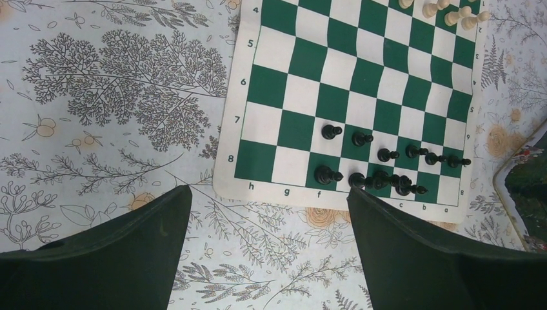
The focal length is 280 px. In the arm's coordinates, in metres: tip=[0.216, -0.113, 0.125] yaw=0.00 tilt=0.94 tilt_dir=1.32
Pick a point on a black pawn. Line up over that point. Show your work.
Black pawn: pixel (331, 132)
Spot straight below the gripper: (230, 180)
Offset right in the picture ≈ 0.103 m
Offset up in the picture ≈ 0.050 m
Picture right, in the arm's axes = (cos(yaw), sin(yaw)) = (cos(0.00), sin(0.00)) = (1.000, 0.000)
Picture up, in the arm's axes = (-sin(yaw), cos(yaw)) = (0.000, 1.000)
Move = offset right × picture right + offset up × picture up = 0.103 × (1.000, 0.000) + 0.050 × (0.000, 1.000) = (0.103, 0.050) m
Goal = tip + move = (0.216, -0.113) + (0.103, 0.050) = (0.319, -0.063) m
Distance to move = √(0.103² + 0.050²) = 0.114 m
Lined up to begin with (within 0.02 m)? 0.114 ≥ 0.02, so no
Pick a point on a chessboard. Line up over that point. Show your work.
Chessboard: pixel (354, 98)
Spot straight below the gripper: (230, 180)
Offset right in the picture ≈ 0.136 m
Offset up in the picture ≈ 0.089 m
Picture right, in the arm's axes = (cos(yaw), sin(yaw)) = (cos(0.00), sin(0.00)) = (1.000, 0.000)
Picture up, in the arm's axes = (-sin(yaw), cos(yaw)) = (0.000, 1.000)
Move = offset right × picture right + offset up × picture up = 0.136 × (1.000, 0.000) + 0.089 × (0.000, 1.000) = (0.136, 0.089) m
Goal = tip + move = (0.216, -0.113) + (0.136, 0.089) = (0.352, -0.024) m
Distance to move = √(0.136² + 0.089²) = 0.163 m
Lined up to begin with (within 0.02 m)? 0.163 ≥ 0.02, so no
